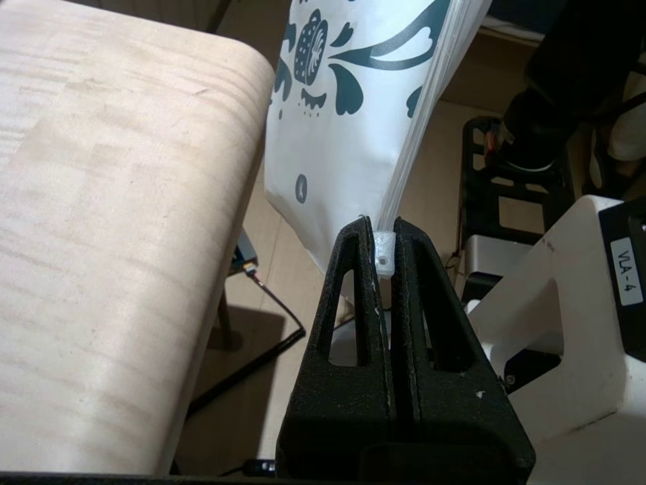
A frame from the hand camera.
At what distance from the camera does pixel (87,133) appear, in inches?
I'd estimate 11.8 inches.
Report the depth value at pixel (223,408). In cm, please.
About 94.0 centimetres from the camera.
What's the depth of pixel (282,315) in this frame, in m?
Approximately 1.064 metres.
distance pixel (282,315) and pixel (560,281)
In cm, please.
roughly 83.1 centimetres
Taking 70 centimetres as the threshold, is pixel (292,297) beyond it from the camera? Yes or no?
Yes
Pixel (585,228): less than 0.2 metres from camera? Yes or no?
No
